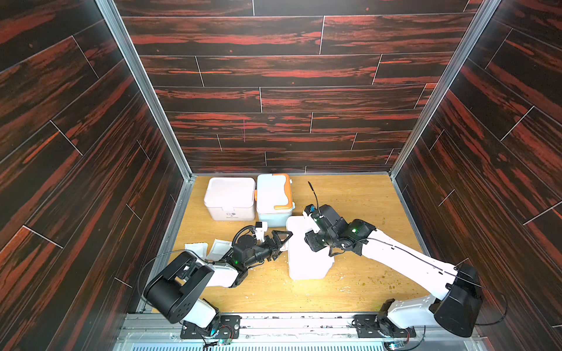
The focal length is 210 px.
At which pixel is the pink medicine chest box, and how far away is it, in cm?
(226, 199), 93.1 cm
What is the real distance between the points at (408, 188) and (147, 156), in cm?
125.1
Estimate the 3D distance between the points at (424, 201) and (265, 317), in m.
0.861
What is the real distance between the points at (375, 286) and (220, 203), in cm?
71.7
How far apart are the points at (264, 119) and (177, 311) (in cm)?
80.0
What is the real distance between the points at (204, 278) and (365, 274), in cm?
66.6
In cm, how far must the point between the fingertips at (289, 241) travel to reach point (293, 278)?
15.6
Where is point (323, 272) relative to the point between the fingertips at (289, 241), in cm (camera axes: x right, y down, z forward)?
12.7, 11.4, -1.4
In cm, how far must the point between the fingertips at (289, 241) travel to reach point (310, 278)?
17.8
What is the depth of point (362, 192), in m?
1.142
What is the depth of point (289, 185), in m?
0.978
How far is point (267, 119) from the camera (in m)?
0.973
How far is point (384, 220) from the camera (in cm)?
103.4
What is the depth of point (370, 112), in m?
0.956
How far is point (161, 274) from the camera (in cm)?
47.2
